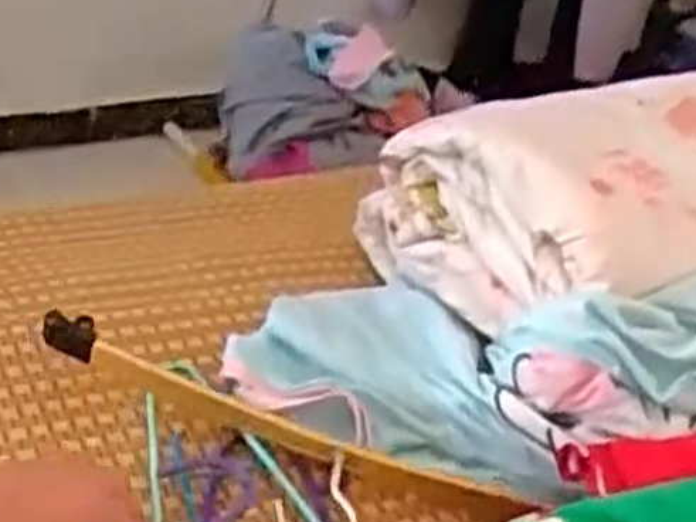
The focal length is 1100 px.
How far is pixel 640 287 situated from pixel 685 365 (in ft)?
0.170

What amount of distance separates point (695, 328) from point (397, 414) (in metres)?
0.186

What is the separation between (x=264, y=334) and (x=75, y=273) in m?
0.156

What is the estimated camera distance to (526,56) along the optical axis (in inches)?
84.14

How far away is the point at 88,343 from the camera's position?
2.265 feet

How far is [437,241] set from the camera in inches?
30.38

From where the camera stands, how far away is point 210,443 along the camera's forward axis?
0.682m

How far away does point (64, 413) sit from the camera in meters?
0.679

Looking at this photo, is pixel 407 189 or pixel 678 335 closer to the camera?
pixel 678 335

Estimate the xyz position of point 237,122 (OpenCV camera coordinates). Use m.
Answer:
(-0.185, -0.227, 1.832)

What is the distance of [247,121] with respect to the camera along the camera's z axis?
5.943 ft

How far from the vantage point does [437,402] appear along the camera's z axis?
0.725 metres

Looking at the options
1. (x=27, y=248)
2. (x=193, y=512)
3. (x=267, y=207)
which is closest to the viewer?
(x=193, y=512)

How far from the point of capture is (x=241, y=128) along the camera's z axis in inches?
71.82

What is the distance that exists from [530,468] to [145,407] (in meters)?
0.246

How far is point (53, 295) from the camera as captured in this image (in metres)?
0.775

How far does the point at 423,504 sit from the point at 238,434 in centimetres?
12.3

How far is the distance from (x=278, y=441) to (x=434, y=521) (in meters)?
0.109

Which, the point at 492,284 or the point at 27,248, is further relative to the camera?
the point at 27,248

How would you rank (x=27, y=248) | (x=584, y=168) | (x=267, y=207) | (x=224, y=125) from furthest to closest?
(x=224, y=125)
(x=267, y=207)
(x=27, y=248)
(x=584, y=168)

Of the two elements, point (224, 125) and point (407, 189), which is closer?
point (407, 189)

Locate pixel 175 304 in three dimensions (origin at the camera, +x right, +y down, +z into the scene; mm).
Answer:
(-125, 31, 789)

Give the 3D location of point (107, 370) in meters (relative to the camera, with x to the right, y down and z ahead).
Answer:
(-0.159, 0.072, 0.710)
